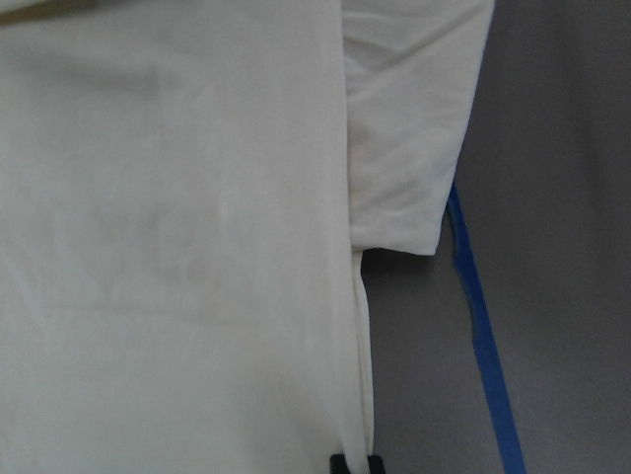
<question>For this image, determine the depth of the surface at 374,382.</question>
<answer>220 mm.</answer>
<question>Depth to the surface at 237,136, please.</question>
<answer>204 mm.</answer>
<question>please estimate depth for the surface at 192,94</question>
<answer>204 mm.</answer>
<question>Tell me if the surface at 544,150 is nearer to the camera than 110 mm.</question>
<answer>No.</answer>
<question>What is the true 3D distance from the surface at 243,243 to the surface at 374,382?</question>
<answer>92 mm.</answer>
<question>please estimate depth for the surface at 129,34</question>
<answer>198 mm.</answer>
